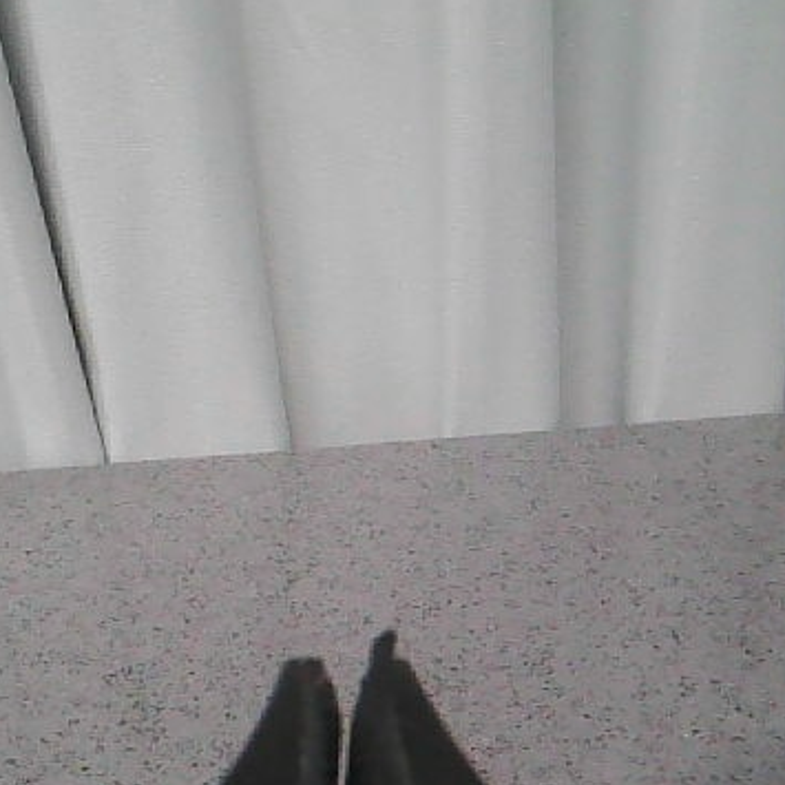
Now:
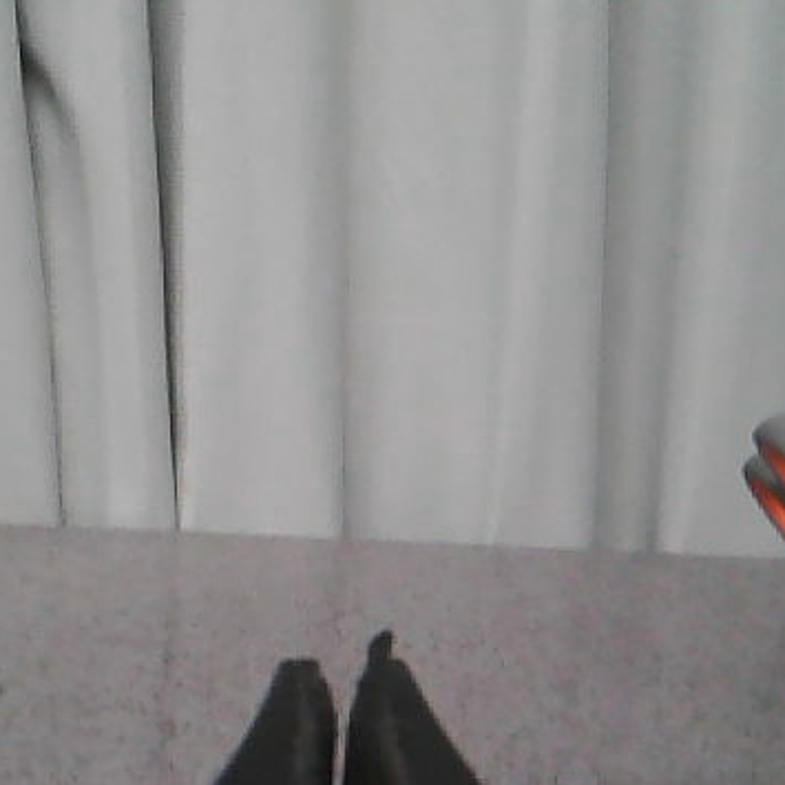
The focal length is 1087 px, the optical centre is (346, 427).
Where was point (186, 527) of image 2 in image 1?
[115, 457]
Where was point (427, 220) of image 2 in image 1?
[345, 74]
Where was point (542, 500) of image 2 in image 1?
[503, 383]
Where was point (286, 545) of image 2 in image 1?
[227, 467]
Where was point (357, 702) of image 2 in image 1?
on the gripper
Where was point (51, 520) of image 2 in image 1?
out of view
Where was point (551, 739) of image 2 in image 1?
[530, 738]
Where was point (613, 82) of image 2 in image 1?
out of view
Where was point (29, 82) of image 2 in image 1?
out of view
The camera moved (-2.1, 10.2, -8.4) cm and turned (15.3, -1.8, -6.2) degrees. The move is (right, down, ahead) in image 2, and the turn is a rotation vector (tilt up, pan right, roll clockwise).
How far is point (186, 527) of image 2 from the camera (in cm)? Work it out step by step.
Same point in image 1: (115, 457)
Lens distortion: small
With the camera's turn undone = (115, 457) rotated by (-15.3, 1.8, 6.2) degrees = (124, 730)
Shift in y = 730 - 527 = 203 px
Pixels from centre = 730 - 427 = 303 px
Depth = (focal length * move down - pixels from centre * move ahead) / shift = (1087 * 10.2 - 303 * (-8.4)) / 203 = (11087.4 - (-2545.2)) / 203 = 13632.6 / 203 = 67.2 cm
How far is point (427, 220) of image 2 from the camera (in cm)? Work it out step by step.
Same point in image 1: (345, 74)
Lens distortion: small
With the camera's turn undone = (345, 74) rotated by (-15.3, 1.8, 6.2) degrees = (400, 379)
Shift in y = 379 - 220 = 159 px
Pixels from centre = 379 - 427 = -48 px
Depth = (focal length * move down - pixels from centre * move ahead) / shift = (1087 * 10.2 - (-48) * (-8.4)) / 159 = (11087.4 - 403.2) / 159 = 10684.2 / 159 = 67.2 cm
